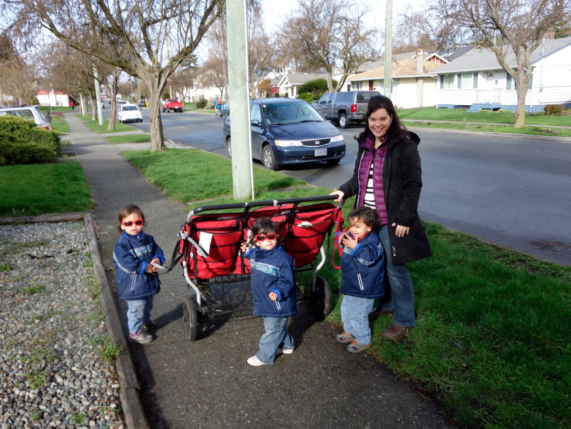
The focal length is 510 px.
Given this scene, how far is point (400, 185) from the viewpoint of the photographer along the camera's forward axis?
12.2 feet

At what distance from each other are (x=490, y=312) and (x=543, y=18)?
21.6 m

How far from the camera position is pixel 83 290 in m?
5.23

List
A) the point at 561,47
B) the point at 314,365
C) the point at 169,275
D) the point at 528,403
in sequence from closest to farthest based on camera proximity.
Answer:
the point at 528,403, the point at 314,365, the point at 169,275, the point at 561,47

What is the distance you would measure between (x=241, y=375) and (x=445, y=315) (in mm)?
1794

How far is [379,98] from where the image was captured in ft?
12.3

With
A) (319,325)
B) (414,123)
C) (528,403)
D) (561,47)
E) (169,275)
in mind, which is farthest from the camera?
(561,47)

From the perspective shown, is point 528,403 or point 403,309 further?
point 403,309

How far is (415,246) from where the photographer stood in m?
3.74

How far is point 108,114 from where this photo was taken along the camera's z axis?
5938 cm

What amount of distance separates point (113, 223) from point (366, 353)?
17.6 ft

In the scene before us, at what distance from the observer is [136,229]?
4.03 m

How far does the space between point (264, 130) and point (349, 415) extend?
421 inches

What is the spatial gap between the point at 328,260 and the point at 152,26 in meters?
12.1

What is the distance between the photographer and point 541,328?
12.8 ft

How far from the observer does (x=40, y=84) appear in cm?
6150

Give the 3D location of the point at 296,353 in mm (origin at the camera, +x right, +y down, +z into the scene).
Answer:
(85, 1104, 4066)

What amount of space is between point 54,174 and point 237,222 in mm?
9666

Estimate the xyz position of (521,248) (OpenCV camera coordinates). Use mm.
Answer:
(2930, 419, 6328)

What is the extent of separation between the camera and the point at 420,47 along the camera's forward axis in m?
52.2

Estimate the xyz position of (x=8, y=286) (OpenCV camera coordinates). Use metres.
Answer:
(-2.87, 0.74, 5.29)

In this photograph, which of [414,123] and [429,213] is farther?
[414,123]

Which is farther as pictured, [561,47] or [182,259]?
[561,47]
